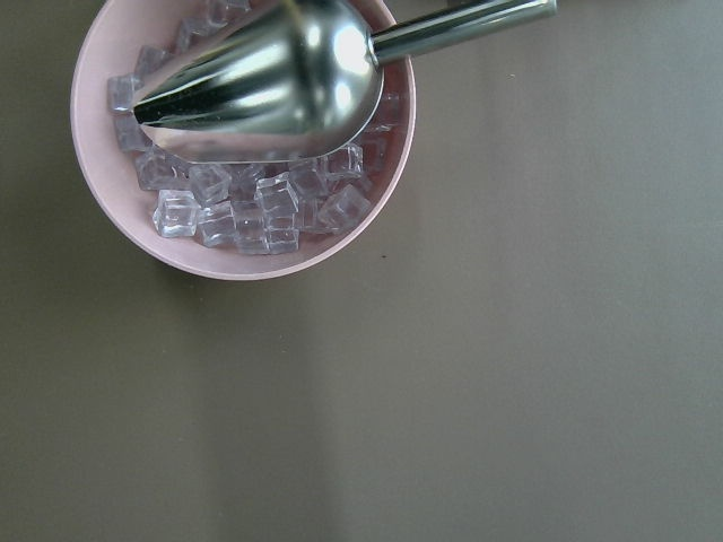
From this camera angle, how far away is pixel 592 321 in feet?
1.27

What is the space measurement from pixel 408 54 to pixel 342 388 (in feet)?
0.78

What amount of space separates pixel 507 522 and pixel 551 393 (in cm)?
10.2

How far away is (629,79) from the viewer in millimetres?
385

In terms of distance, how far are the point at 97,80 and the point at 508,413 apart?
14.06 inches

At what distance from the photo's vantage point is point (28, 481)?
0.40m

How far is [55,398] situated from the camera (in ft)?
1.32

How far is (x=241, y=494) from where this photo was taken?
39.8 centimetres

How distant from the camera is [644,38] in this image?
38.4cm

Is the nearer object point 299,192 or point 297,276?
point 299,192

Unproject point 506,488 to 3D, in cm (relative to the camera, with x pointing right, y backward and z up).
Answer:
(10.8, -39.1, -16.4)

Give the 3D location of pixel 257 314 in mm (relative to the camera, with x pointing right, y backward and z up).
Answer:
(-80, -397, -34)

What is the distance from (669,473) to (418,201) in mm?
275

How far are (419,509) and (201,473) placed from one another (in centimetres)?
16.8

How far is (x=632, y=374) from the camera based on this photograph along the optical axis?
1.268 feet

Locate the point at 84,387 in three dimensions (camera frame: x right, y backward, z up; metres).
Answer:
(-0.215, -0.402, -0.091)

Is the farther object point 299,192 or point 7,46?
point 7,46

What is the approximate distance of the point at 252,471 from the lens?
39.8 cm

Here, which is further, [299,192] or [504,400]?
[504,400]

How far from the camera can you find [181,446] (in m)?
0.40

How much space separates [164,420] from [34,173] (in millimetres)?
216
